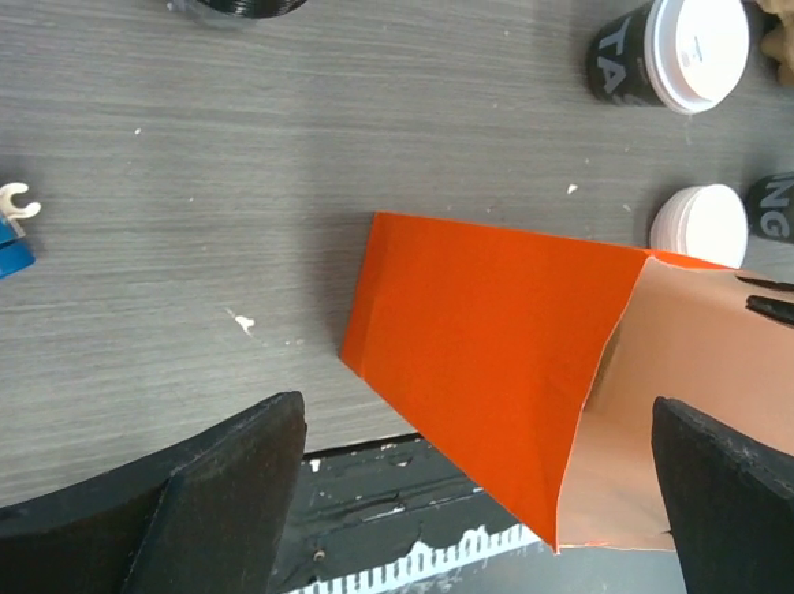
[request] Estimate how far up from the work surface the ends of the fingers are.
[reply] 0.286 meters.
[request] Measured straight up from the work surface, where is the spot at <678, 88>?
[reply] 0.100 meters.
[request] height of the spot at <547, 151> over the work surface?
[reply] 0.000 meters.
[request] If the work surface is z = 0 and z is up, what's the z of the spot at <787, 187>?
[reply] 0.051 meters.
